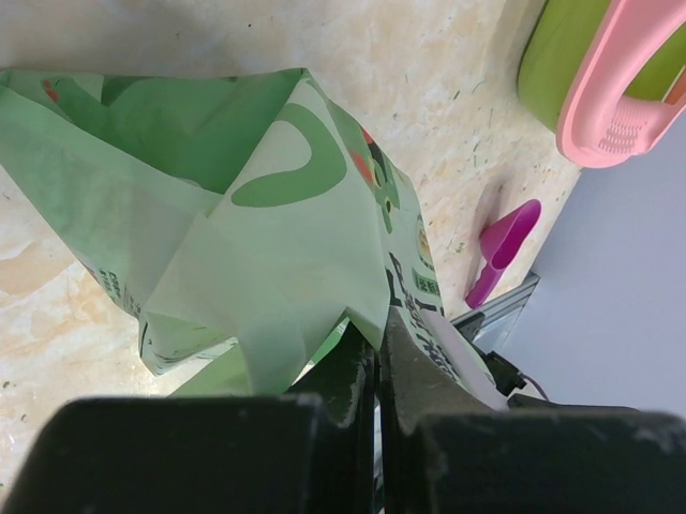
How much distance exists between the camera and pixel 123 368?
0.337 meters

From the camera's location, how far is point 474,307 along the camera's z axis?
0.709 metres

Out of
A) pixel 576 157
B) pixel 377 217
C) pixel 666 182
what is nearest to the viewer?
pixel 377 217

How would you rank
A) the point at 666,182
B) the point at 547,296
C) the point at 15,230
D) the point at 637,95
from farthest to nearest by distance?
the point at 547,296 > the point at 666,182 > the point at 637,95 > the point at 15,230

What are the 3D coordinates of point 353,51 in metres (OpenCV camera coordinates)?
(0.007, -0.138, 0.310)

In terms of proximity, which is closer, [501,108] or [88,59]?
[88,59]

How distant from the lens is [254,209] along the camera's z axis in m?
0.127

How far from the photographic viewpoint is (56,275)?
0.872 ft

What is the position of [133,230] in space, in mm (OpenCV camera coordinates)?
(-71, -9, 162)

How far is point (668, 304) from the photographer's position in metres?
0.766

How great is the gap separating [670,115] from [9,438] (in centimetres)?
69.9

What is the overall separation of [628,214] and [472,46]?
57.2 cm

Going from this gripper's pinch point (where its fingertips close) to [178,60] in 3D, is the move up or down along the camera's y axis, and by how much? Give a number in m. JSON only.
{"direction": "up", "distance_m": 0.120}

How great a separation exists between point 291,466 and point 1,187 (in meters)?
0.251

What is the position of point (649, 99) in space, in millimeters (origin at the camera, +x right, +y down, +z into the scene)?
(381, -197, 543)

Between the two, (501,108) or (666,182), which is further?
(666,182)

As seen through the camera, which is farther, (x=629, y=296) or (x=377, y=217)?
(x=629, y=296)

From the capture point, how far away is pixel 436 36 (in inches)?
13.86

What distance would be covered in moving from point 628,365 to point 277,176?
0.933m

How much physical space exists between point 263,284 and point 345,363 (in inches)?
1.24

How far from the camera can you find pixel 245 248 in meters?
0.120

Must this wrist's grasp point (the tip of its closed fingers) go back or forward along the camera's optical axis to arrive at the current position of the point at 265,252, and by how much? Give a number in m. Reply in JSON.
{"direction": "back", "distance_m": 0.029}

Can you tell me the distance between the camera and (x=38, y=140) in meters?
0.181

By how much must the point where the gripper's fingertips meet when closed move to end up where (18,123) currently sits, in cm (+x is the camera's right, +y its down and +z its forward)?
(-13.4, -7.0, 3.5)

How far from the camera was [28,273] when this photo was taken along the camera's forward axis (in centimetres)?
25.6

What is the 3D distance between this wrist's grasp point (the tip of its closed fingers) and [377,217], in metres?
0.032

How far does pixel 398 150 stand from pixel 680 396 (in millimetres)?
762
